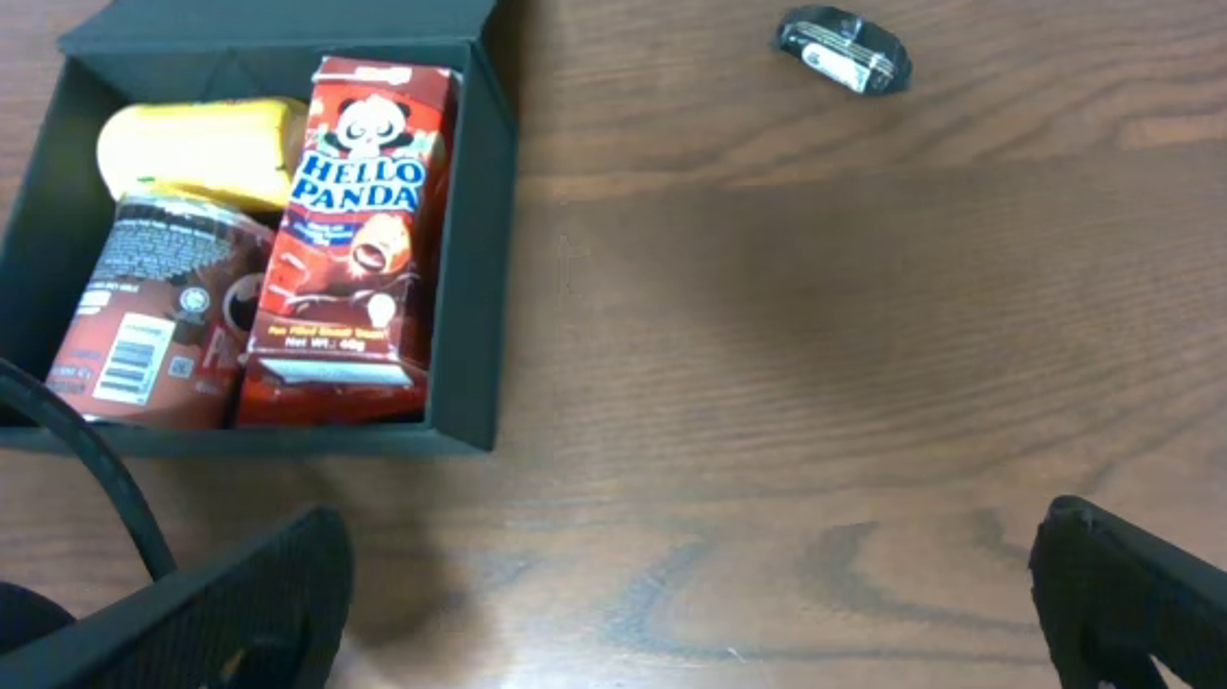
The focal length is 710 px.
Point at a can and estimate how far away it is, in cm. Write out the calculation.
Position in the image: (149, 363)
Opposite edges: (128, 425), (200, 200)
Size in pixels = √((200 − 128)² + (425 − 200)²) = 236 px
Actual size ≈ 10.1 cm
Depth = focal length × actual size ÷ size in pixels = 710 × 10.1 ÷ 236 = 30.4 cm
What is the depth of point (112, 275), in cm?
30.2
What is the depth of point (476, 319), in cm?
32.2
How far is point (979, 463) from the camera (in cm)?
33.9
